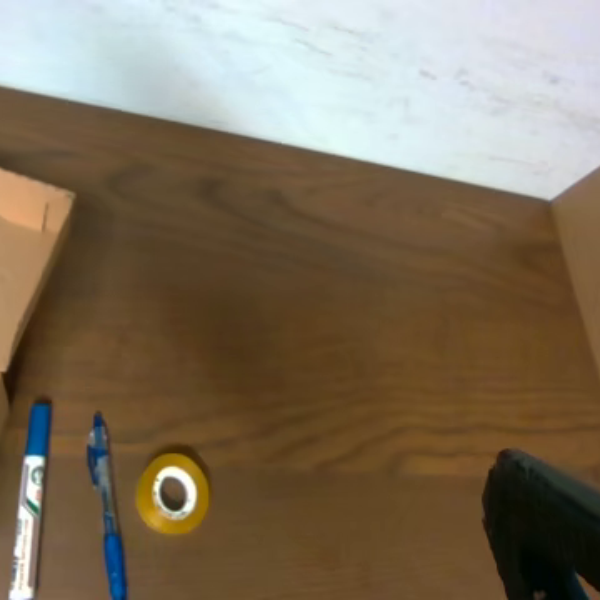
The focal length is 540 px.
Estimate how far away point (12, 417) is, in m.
0.411
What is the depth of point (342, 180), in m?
0.611
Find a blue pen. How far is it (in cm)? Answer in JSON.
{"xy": [97, 439], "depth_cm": 41.8}
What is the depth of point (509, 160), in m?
0.633
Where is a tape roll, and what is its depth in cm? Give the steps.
Location: (170, 517)
Opposite edges: (173, 454), (173, 534)
Size in pixels = 534 - 454 = 80 px
Real size: about 5.7 cm
Depth = focal length * real size / size in pixels = 540 * 5.7 / 80 = 38.5 cm
